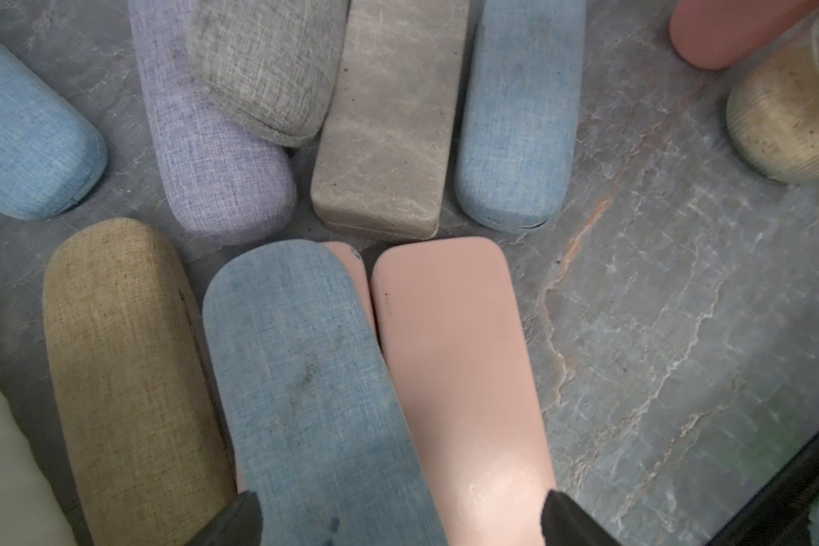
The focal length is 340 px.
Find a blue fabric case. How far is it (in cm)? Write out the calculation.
Pixel: (527, 58)
Opposite edges: (465, 104), (576, 118)
Apparent size = sqrt((576 - 465)**2 + (118 - 104)**2) = 112 px
True size ~ 5.9 cm
Distance = focal length * true size / apparent size = 340 * 5.9 / 112 = 17.9 cm
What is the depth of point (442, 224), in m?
0.20
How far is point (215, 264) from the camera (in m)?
0.19
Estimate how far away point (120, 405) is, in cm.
15.0
